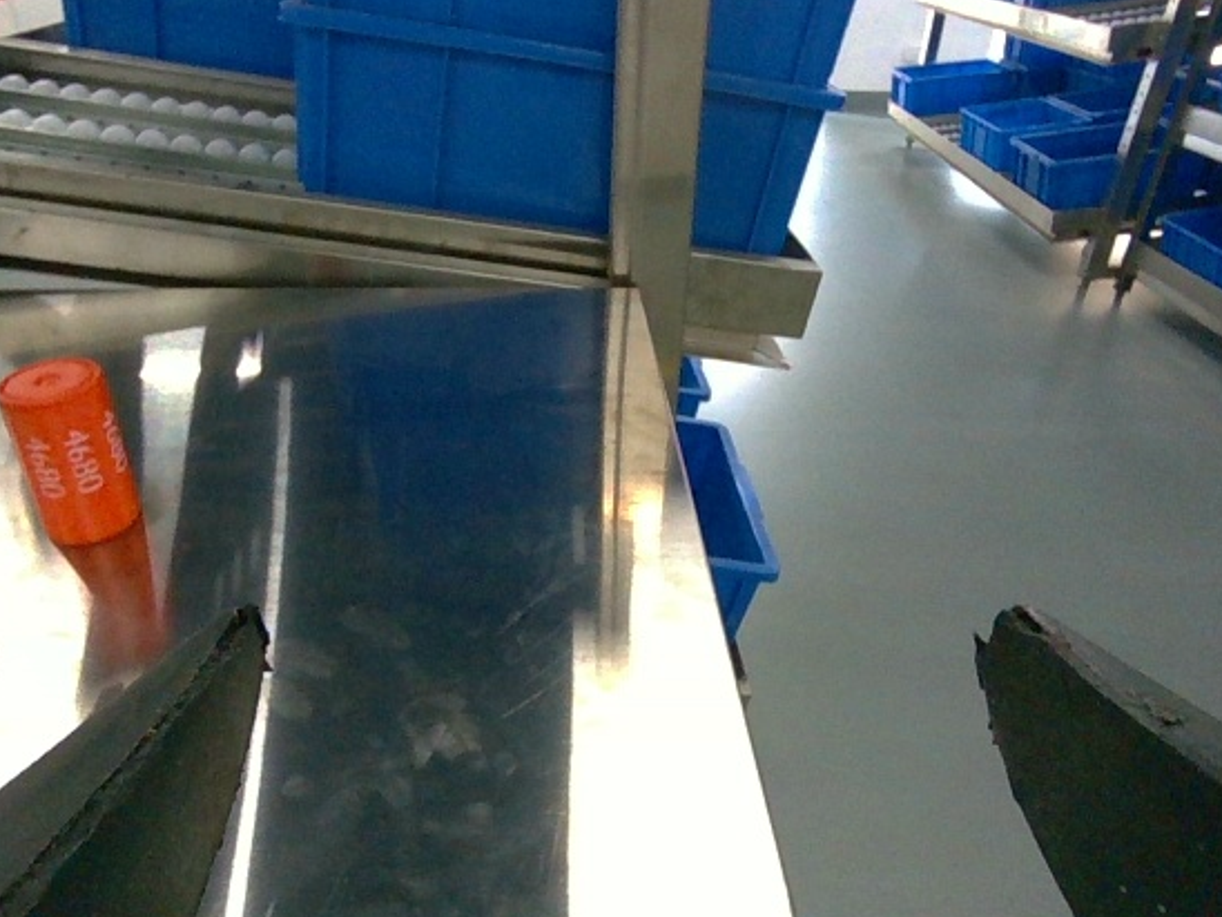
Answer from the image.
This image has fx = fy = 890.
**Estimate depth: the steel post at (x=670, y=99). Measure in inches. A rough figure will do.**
27 inches

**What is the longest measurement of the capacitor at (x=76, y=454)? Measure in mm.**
95 millimetres

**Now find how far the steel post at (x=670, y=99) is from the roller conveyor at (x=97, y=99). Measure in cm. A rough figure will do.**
76 centimetres

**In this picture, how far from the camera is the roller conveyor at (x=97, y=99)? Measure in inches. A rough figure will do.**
42 inches

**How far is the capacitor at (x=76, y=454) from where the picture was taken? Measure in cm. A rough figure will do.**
42 centimetres

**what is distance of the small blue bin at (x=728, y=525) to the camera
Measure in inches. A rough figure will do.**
48 inches

